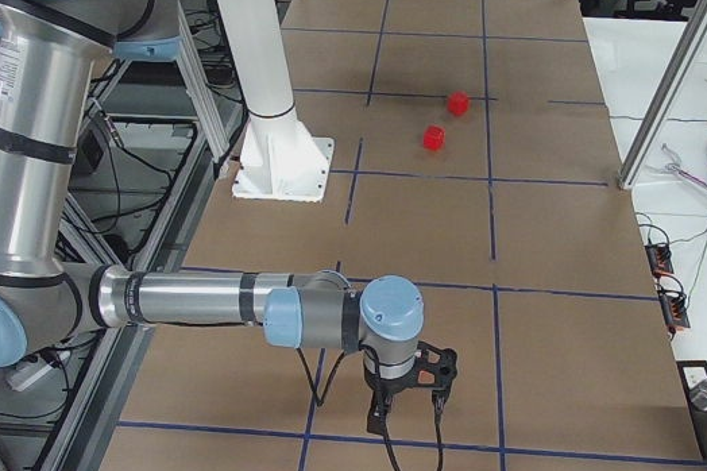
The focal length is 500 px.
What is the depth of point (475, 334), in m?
1.167
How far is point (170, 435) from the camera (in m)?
1.029
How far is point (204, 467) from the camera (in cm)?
98.8
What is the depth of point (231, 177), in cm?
145.8
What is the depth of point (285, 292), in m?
0.615
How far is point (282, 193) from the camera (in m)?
1.408
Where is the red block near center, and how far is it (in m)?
(433, 136), 1.518 m
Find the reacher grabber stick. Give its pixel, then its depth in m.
(675, 166), 1.645 m
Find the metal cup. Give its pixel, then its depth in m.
(706, 394), 1.086 m
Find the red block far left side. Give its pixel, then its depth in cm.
(458, 101), 162.0 cm
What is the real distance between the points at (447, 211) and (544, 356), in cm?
49.9
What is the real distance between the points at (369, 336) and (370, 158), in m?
1.029
